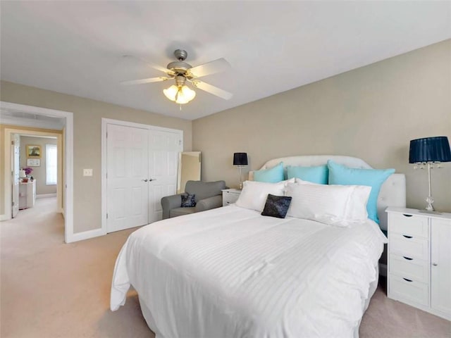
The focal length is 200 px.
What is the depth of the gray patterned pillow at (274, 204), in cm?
204.1
